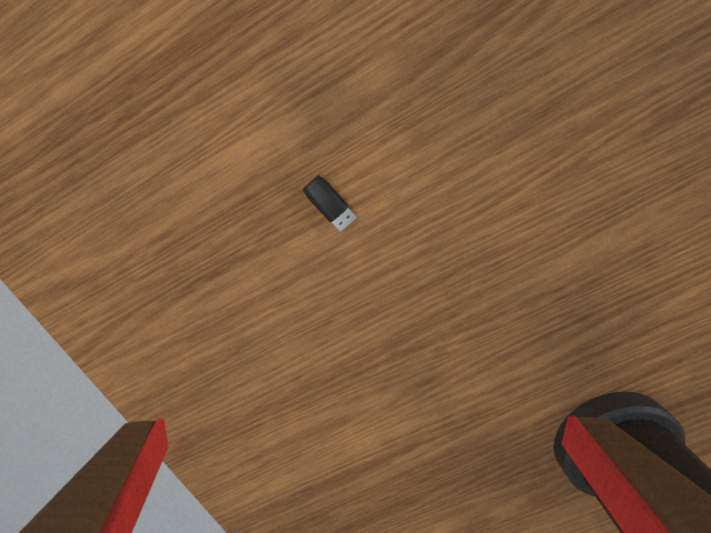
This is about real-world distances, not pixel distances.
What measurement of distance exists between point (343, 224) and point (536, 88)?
0.455ft

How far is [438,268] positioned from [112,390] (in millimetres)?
257

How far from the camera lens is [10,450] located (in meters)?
1.116

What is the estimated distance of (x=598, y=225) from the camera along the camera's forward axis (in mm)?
307

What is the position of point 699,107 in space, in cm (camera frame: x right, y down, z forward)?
(20.5, -9.5, 28.5)

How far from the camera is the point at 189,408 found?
0.333 m

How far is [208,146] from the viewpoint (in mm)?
266

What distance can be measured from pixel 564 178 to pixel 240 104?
0.207 metres

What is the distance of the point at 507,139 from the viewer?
0.923ft

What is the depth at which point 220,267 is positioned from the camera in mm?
295

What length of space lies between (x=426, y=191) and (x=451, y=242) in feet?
0.130

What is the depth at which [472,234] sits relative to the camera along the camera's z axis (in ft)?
0.991

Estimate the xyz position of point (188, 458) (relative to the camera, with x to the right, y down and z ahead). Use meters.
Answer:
(-0.136, 0.156, 0.350)

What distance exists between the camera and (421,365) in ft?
1.101

